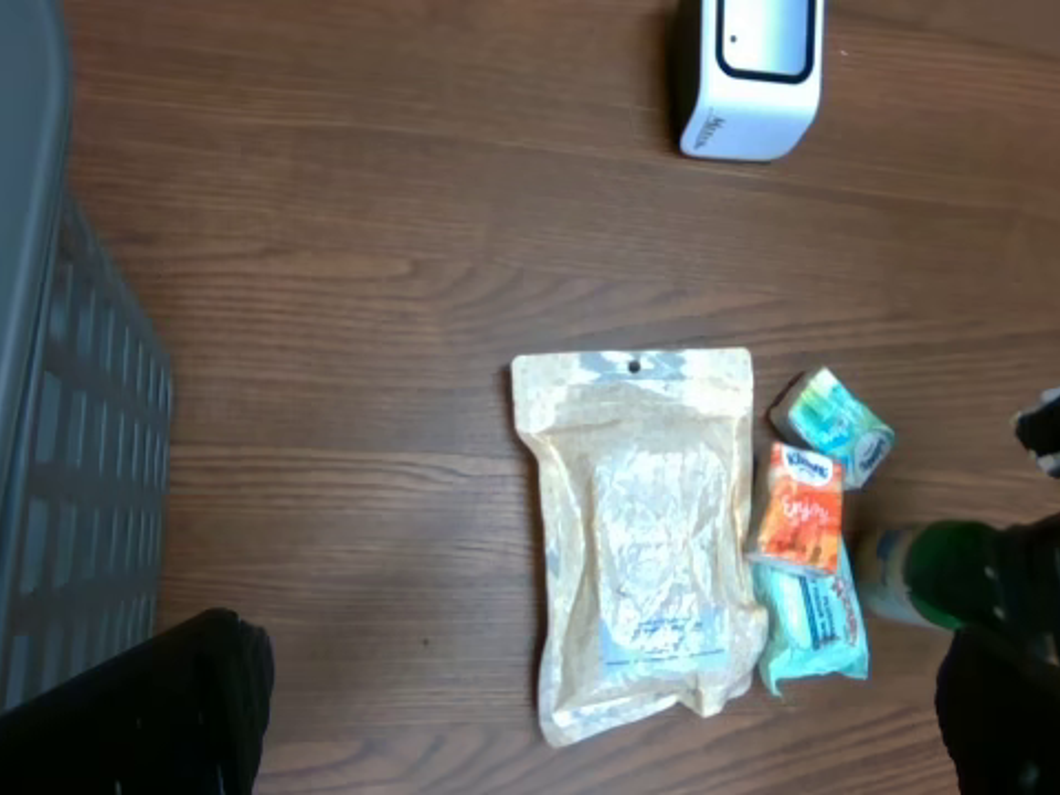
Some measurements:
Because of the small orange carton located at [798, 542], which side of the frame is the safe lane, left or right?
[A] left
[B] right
A
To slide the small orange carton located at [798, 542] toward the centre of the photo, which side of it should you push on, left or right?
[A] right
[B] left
A
